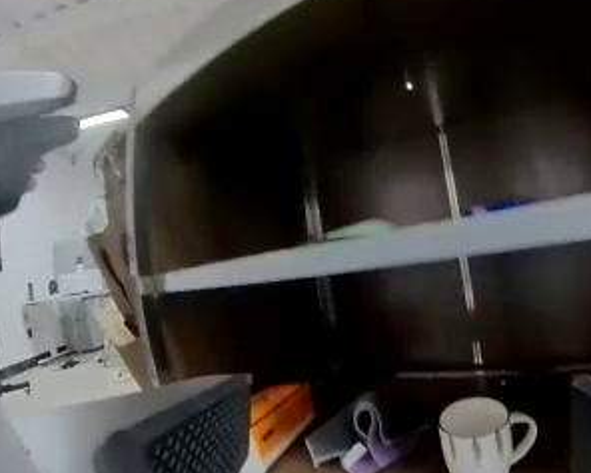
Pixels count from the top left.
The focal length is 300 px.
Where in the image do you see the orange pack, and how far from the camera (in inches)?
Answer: (282, 420), 18 inches
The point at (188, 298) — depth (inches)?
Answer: 20
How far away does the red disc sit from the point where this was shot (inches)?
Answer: no red disc visible
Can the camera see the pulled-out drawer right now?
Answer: no
